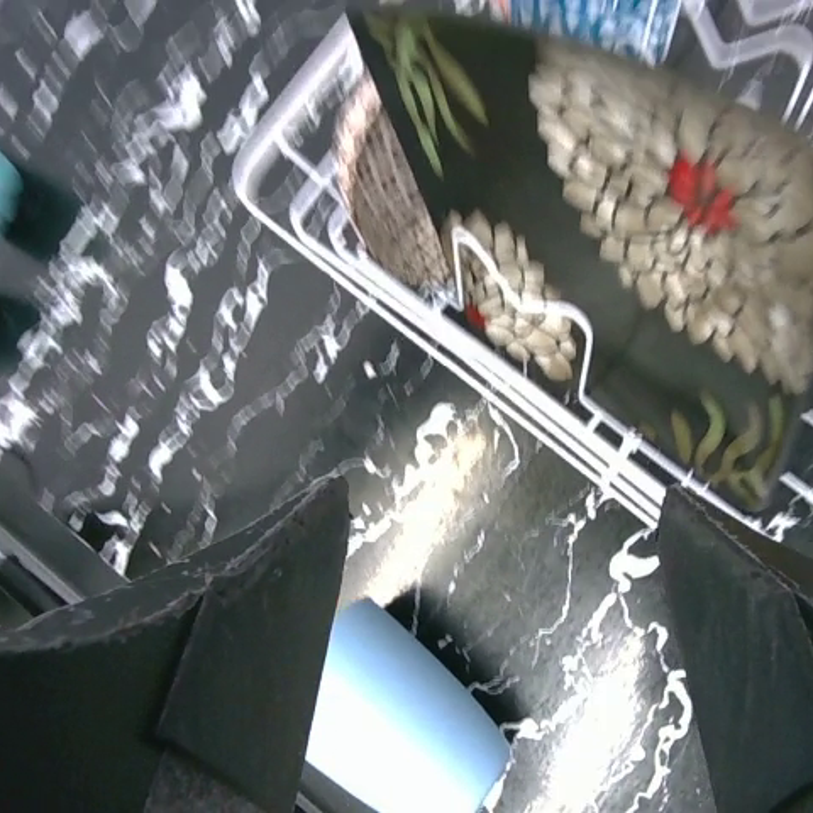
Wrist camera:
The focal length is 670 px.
left or right of the jaws: the floral plate at (634, 222)
right
Please report the left/right offset of the cup at (405, 720) from the gripper. (Unit: mm) Positive means right.
-43
would 300mm of forward travel leave the gripper short of the floral plate at (634, 222)
No
